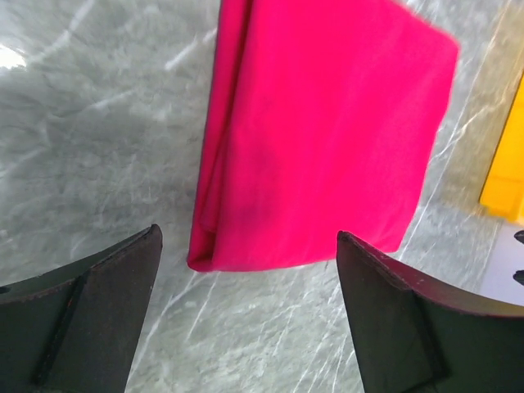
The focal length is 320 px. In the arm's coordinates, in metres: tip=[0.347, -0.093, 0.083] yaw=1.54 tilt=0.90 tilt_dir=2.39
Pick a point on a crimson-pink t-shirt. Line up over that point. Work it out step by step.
Crimson-pink t-shirt: pixel (327, 131)
Where the gripper would land: (181, 204)
Gap right in the picture ≈ 0.106 m
Gap up in the picture ≈ 0.043 m
Picture right, in the arm's axes = (cos(yaw), sin(yaw)) = (cos(1.54), sin(1.54)) = (0.031, 1.000)
Picture up, in the arm's axes = (-sin(yaw), cos(yaw)) = (-1.000, 0.031)
Move = gap right · picture right + gap up · picture up = 0.106 · (0.031, 1.000) + 0.043 · (-1.000, 0.031) = (-0.040, 0.107) m
Target = tip + move = (0.347, -0.093) + (-0.040, 0.107) = (0.307, 0.014) m
Length of the move = √((-0.040)² + 0.107²) = 0.114 m
Already lined up (within 0.02 m)? 0.114 ≥ 0.02, so no
